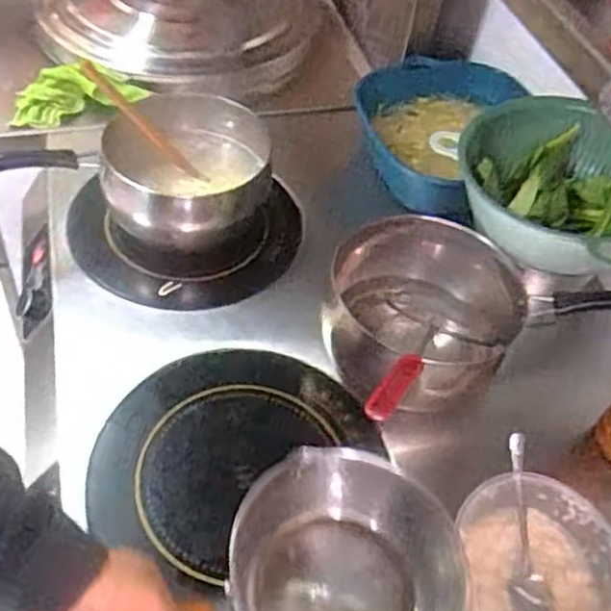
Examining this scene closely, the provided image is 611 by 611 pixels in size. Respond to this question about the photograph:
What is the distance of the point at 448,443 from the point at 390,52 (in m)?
0.684

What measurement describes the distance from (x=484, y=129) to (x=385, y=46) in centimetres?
41.7

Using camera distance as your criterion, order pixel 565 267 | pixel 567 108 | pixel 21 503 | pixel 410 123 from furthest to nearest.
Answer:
pixel 410 123 → pixel 567 108 → pixel 565 267 → pixel 21 503

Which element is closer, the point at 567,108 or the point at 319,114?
the point at 567,108

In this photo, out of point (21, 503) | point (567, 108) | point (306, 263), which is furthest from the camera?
point (306, 263)

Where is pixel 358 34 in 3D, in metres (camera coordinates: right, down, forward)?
(0.087, -0.450, 1.177)

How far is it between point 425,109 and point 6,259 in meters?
0.631

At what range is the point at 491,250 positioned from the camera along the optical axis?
753mm

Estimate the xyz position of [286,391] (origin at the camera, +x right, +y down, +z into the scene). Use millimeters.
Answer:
(-20, 88, 756)

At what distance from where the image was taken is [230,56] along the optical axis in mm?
1072

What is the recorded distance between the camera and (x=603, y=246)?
0.660m

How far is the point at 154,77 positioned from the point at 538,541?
2.488ft

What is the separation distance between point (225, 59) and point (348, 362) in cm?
55.6

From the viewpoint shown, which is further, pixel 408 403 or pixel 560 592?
pixel 408 403

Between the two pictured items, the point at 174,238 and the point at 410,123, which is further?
the point at 410,123

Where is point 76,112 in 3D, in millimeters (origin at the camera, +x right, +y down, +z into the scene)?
(-312, -264, 962)

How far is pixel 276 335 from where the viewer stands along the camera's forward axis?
807 mm

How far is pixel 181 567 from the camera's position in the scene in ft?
2.064

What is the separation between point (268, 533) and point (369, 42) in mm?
843

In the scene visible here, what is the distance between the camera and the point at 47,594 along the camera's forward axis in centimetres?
46.2

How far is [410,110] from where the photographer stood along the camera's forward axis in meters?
1.000

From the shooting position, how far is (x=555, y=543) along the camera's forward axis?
64.7cm

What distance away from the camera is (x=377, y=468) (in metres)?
0.625
